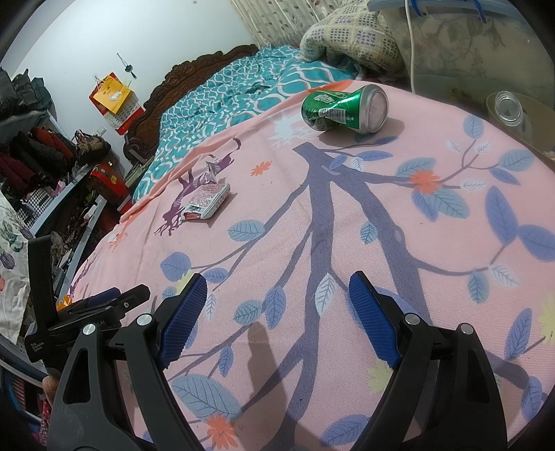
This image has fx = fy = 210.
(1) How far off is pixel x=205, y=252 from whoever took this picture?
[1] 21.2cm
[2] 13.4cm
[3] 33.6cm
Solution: [1] 21.2cm
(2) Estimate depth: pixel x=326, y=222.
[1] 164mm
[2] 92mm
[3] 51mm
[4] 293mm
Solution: [1] 164mm
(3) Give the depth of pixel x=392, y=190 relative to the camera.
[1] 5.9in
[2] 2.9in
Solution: [1] 5.9in
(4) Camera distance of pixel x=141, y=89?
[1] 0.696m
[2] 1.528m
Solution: [2] 1.528m
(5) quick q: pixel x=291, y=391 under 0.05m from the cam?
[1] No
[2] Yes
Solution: [1] No
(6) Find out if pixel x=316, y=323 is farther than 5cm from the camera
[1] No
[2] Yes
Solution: [2] Yes
